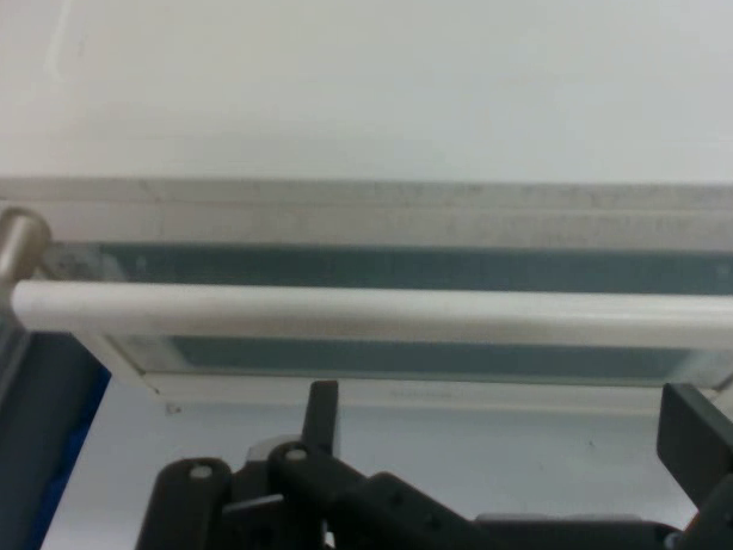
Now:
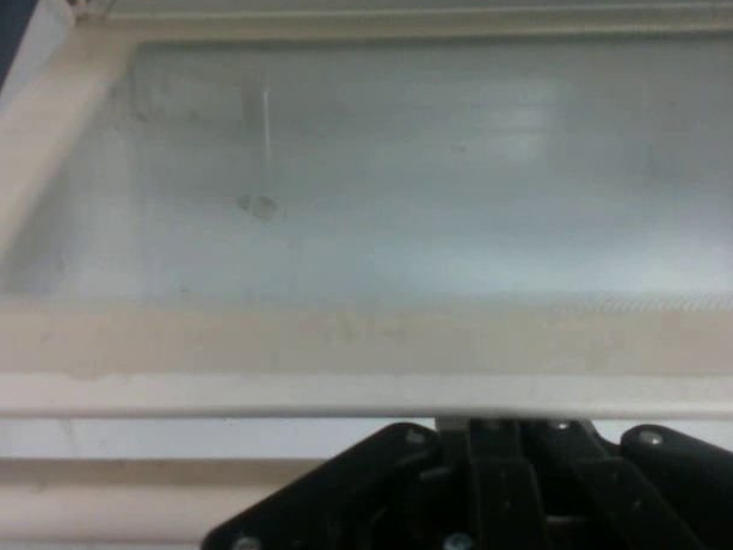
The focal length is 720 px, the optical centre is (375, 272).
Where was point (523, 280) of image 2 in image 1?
out of view
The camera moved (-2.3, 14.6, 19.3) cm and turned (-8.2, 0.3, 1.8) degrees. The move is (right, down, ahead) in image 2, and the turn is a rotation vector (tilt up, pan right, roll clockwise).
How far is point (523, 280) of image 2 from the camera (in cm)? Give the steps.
In image 1: out of view, so can't triangulate
Estimated depth ≈ 32.2 cm
